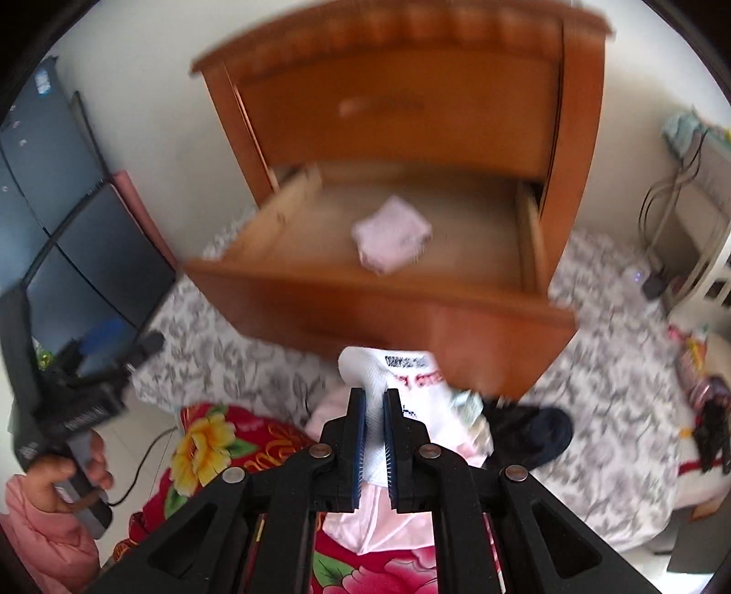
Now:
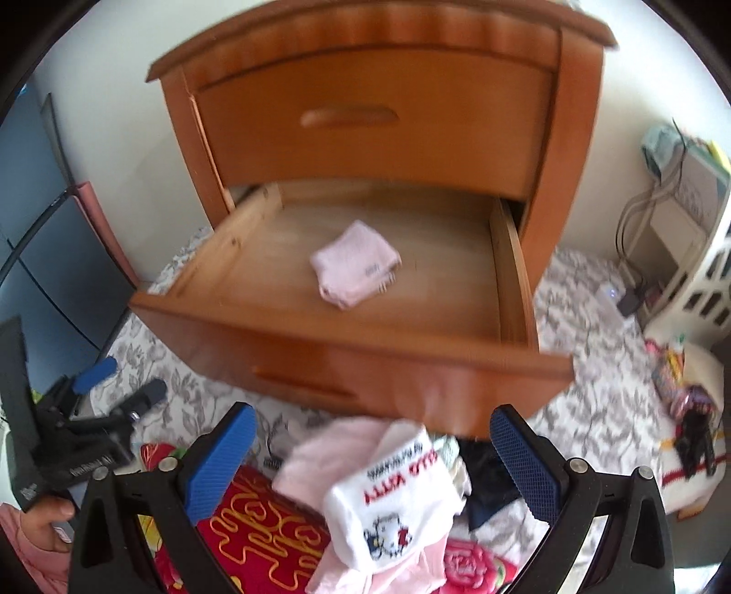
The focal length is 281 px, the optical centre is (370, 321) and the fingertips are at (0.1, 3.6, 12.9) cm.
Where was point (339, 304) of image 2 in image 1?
[376, 271]
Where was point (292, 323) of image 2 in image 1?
[334, 275]
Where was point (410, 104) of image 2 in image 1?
[434, 95]
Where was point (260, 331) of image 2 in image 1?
[306, 282]
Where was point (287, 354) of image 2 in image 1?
[329, 304]
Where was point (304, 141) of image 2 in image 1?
[341, 128]
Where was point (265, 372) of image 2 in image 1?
[308, 326]
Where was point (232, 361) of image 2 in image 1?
[277, 318]
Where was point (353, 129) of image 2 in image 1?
[385, 117]
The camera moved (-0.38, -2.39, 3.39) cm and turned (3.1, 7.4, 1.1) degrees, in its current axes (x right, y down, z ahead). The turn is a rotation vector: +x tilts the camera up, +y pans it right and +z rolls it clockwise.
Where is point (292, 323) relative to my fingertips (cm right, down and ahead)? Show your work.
Same point in image 1: (334, 275)
Lens distortion: small
With the camera's turn undone = (334, 275) rotated by (-3.1, -7.4, -1.1) degrees = (296, 291)
Disparity in y = 291 - 323 = -32 px
Pixels from centre = 291 - 321 = -30 px
Depth = (focal length * move down - pixels from centre * move ahead) / disparity = (281 * (-2.39) - (-30) * 3.39) / (-32) = (-671.59 - (-101.7)) / (-32) = -569.89 / (-32) = 17.8 cm
Right of the camera ≈ -5.1 cm
Down from the camera ≈ 0.1 cm
Offset = (right, down, depth) - fingertips = (-5.1, 0.1, 17.8) - (0.1, 3.6, 12.9) = (-5.2, -3.5, 4.9) cm
Would closing now pinch that exact spot? no
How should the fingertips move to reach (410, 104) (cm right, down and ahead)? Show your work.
Same point in image 1: (434, 95)
Lens distortion: too large to triangulate
Estimated depth ≈ 19.9 cm
Right of the camera ≈ 3.6 cm
Down from the camera ≈ -19.9 cm
Offset = (right, down, depth) - fingertips = (3.6, -19.9, 19.9) - (0.1, 3.6, 12.9) = (3.5, -23.5, 7.0) cm
Would closing now pinch that exact spot? no
